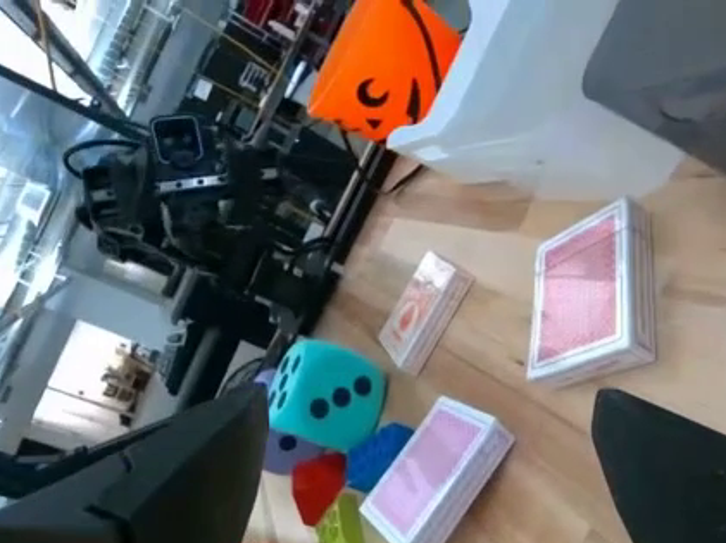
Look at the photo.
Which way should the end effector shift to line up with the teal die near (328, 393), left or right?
Left for the teal die near (328, 393).
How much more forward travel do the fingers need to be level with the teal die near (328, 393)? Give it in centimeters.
Looks like 31.3 centimetres.
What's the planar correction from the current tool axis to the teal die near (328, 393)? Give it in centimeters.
Move 5.2 centimetres left and 17.0 centimetres down.
